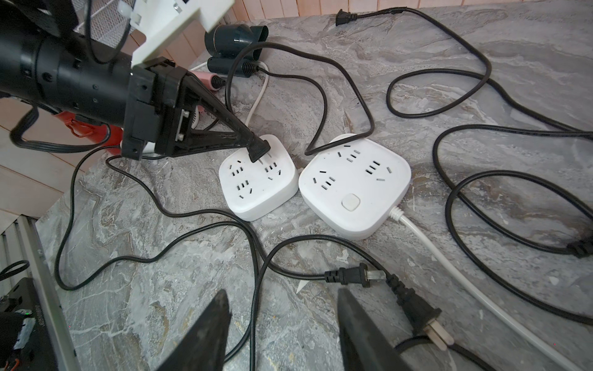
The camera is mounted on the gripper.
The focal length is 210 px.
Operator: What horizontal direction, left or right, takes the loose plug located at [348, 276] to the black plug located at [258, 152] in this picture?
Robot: left
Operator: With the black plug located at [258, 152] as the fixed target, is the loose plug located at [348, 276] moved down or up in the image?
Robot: up
